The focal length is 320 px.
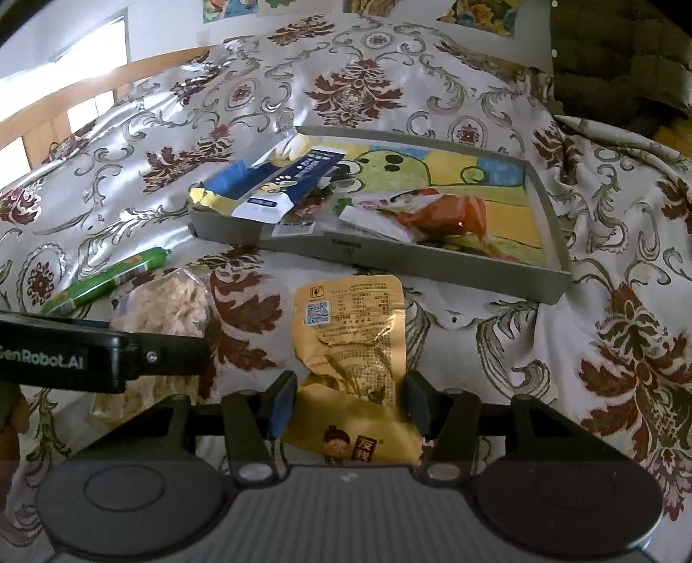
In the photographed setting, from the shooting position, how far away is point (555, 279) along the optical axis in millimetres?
213

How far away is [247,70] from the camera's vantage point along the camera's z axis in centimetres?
48.3

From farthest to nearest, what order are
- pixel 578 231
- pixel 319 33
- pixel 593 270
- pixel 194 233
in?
pixel 319 33 > pixel 194 233 > pixel 578 231 > pixel 593 270

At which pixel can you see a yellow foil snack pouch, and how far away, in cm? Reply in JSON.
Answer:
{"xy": [350, 342], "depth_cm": 14.6}

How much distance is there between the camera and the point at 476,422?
74 millimetres

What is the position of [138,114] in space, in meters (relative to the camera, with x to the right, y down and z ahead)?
(-0.366, -0.320, 0.393)

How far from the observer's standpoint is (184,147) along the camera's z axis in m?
0.432

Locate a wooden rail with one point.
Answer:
(87,95)

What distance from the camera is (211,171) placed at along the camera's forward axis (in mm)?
339

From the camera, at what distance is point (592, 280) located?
219 millimetres

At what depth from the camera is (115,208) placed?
285mm

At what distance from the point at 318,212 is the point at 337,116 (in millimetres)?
282

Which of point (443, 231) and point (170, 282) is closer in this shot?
point (170, 282)

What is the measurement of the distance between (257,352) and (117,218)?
24.6 cm

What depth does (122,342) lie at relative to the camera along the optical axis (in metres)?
0.090

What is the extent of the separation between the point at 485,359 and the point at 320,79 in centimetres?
52.8

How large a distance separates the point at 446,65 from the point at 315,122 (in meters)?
0.278

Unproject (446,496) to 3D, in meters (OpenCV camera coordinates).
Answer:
(0.017, 0.035, 0.048)

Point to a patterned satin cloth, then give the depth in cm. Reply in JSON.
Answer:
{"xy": [606, 303], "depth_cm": 20.9}

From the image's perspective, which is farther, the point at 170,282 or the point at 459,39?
the point at 459,39
